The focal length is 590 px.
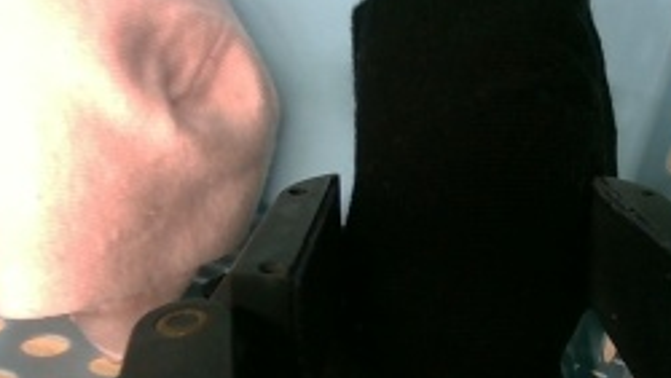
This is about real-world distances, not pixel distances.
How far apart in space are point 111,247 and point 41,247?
1.2 centimetres

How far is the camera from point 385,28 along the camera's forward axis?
99mm

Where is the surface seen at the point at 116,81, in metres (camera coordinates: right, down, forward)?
(-0.040, -0.020, 0.115)

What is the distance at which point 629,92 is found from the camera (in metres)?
0.136

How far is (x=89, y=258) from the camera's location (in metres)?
0.119

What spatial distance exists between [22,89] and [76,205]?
0.074 ft

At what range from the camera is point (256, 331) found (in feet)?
0.238

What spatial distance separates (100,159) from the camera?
0.116 metres

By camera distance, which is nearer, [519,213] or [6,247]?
[519,213]

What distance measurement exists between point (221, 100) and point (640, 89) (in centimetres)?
10.0

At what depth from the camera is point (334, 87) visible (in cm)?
15.1

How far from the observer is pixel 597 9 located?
0.135m

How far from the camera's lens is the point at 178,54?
0.123 m

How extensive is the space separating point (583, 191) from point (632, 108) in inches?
2.34

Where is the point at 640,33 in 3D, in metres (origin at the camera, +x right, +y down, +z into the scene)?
(0.074, -0.038, 0.133)

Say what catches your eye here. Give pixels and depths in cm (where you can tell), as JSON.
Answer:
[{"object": "pink rolled sock", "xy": [92, 119], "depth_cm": 11.4}, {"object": "rolled black knit sock", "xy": [471, 186]}]

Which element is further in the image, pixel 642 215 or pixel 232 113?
pixel 232 113

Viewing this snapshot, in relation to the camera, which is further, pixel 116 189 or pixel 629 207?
pixel 116 189
